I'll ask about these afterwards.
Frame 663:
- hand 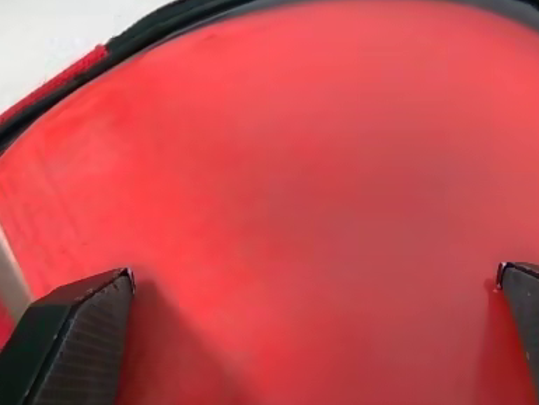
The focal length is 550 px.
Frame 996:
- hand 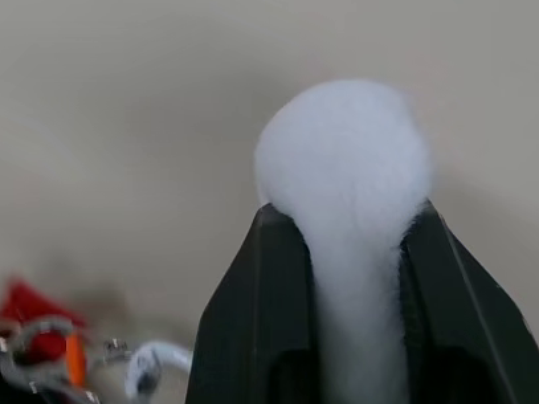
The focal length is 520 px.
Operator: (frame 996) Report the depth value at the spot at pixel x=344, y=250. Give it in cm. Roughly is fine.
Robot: 7 centimetres
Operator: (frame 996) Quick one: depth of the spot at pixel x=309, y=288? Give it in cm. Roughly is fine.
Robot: 7 centimetres
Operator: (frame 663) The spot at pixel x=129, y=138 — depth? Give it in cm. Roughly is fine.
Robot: 12 centimetres
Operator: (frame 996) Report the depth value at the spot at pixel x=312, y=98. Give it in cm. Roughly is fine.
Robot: 8 centimetres
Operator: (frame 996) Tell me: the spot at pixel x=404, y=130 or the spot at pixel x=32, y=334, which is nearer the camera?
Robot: the spot at pixel x=404, y=130
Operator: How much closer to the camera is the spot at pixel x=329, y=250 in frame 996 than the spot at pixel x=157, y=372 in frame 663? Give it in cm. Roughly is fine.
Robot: 2 centimetres
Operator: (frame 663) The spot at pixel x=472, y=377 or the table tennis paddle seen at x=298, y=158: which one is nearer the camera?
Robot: the spot at pixel x=472, y=377
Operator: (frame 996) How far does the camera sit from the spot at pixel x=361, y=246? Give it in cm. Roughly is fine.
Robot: 7 centimetres
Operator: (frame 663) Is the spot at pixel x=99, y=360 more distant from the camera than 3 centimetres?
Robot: yes
